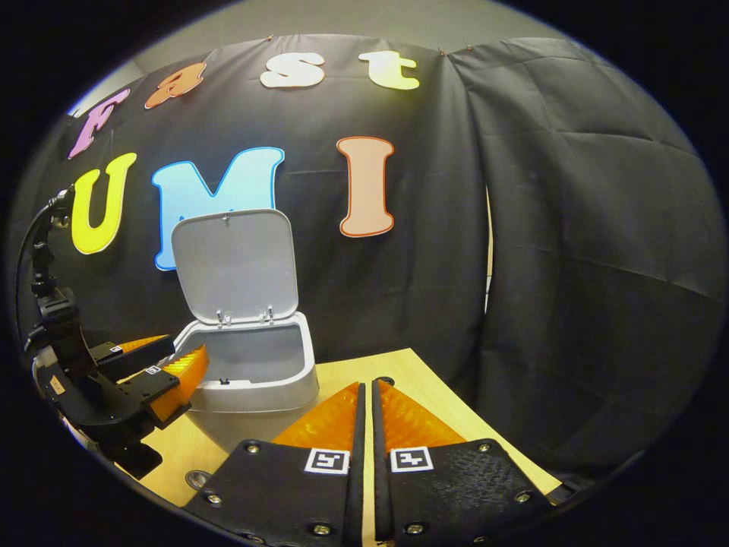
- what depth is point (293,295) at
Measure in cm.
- 38.3 cm
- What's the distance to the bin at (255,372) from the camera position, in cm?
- 40.6 cm
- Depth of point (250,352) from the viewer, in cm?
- 38.8 cm
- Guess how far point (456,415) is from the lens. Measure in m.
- 0.408 m
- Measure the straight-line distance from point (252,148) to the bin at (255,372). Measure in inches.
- 22.1 in
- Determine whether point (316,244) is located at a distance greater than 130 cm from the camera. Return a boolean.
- false
